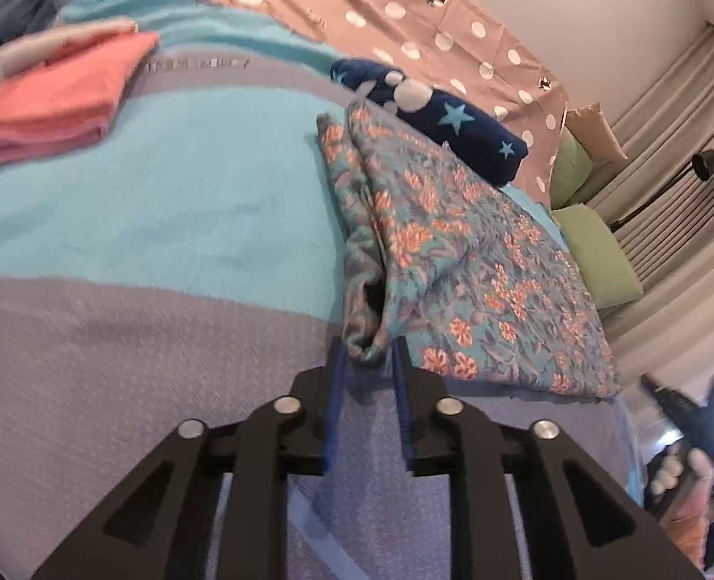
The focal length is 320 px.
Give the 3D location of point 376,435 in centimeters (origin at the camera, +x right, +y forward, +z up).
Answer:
(0.8, 12.5, -6.2)

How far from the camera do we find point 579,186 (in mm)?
1296

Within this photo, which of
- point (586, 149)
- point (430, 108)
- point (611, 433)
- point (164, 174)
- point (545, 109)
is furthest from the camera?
point (586, 149)

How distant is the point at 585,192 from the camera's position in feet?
4.43

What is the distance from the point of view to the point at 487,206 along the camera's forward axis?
13.91 inches

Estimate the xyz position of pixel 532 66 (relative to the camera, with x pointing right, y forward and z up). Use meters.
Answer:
(0.732, 0.927, 0.921)

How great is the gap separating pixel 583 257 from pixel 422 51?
39.79 inches

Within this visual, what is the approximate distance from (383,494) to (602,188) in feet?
6.07

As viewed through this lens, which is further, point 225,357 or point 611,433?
point 611,433

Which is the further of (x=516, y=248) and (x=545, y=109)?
(x=545, y=109)

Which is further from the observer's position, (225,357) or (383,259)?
(383,259)

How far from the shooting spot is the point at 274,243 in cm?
15.5

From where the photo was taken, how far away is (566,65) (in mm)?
962

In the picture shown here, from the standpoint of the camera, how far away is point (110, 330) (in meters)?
0.10

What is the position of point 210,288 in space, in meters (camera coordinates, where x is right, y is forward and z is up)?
(-0.064, 0.128, 0.000)

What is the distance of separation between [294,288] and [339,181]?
3.35 inches

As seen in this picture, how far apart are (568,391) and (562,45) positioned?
1.56m

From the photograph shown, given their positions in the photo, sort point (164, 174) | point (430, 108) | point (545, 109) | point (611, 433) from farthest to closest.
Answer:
point (545, 109) → point (430, 108) → point (611, 433) → point (164, 174)

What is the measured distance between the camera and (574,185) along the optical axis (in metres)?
1.27

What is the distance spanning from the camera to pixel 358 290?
14.9cm

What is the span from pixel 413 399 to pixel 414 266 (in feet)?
0.29

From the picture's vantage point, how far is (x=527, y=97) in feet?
3.12

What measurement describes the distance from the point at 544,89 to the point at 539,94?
6.3 cm
